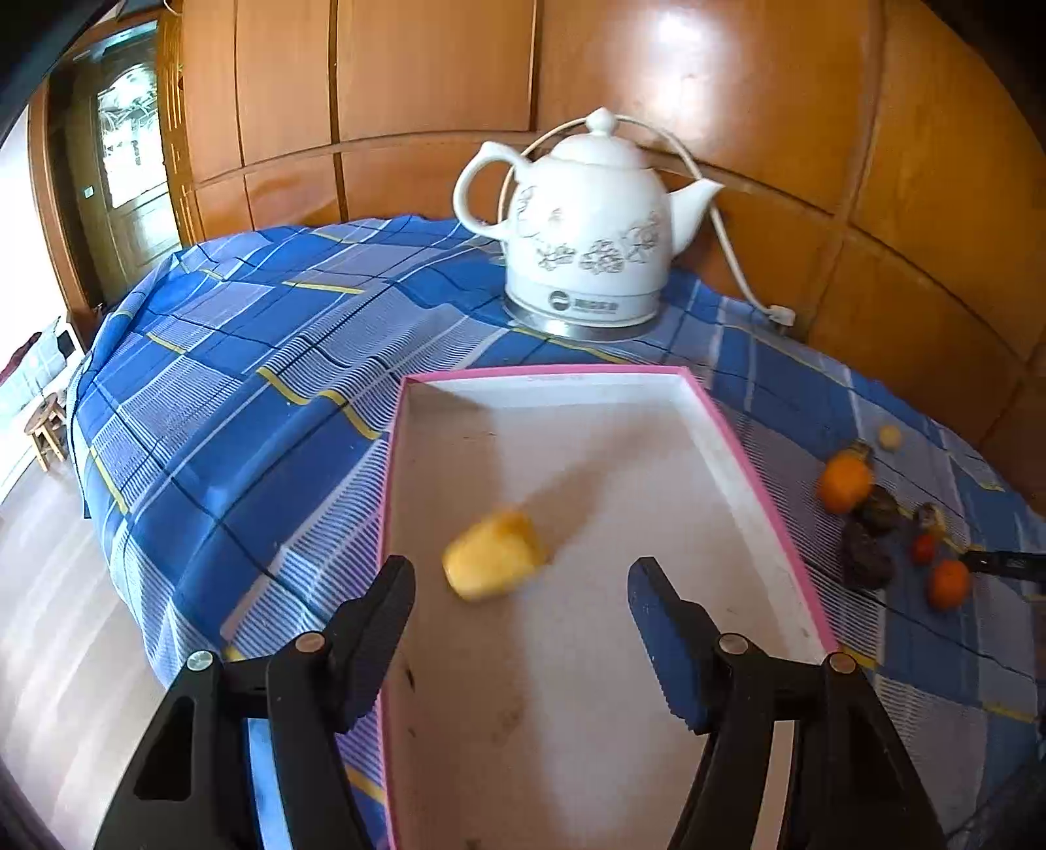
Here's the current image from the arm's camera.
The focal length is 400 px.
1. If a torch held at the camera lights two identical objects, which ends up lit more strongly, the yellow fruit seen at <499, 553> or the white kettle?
the yellow fruit
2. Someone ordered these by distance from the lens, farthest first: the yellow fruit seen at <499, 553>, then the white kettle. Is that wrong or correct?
wrong
